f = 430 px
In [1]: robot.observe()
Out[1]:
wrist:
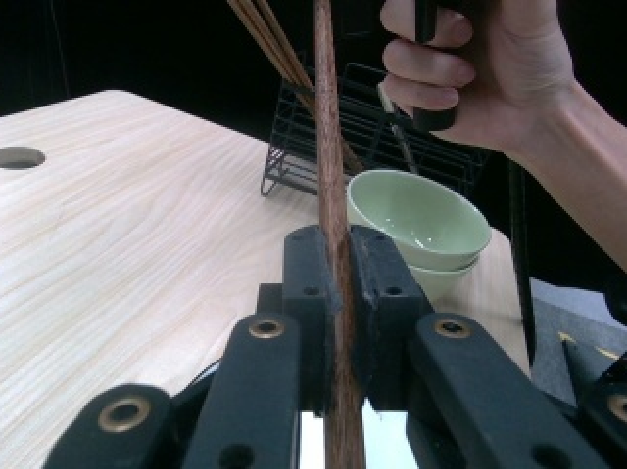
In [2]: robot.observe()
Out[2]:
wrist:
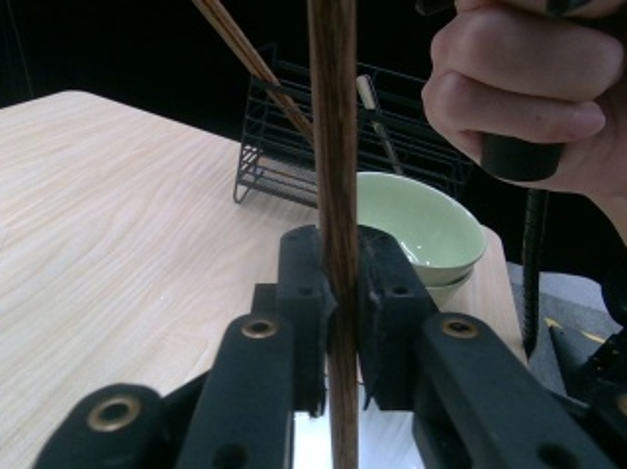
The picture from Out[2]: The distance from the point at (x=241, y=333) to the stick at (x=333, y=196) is 3.1 cm.
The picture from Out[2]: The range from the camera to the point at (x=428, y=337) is 7.1 cm.
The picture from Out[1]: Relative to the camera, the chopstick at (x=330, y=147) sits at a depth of 12.6 cm.
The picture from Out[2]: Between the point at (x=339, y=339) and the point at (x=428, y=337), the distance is 2.4 cm.
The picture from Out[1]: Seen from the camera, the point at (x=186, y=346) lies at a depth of 28.3 cm.
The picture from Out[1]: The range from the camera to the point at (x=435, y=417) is 7.0 cm.
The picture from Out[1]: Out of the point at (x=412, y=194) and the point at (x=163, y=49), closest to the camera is the point at (x=412, y=194).
